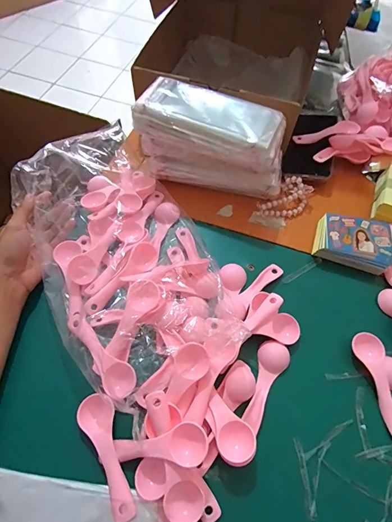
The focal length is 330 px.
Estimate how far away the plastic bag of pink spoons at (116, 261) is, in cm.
41.5
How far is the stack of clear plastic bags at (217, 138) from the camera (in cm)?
48.7
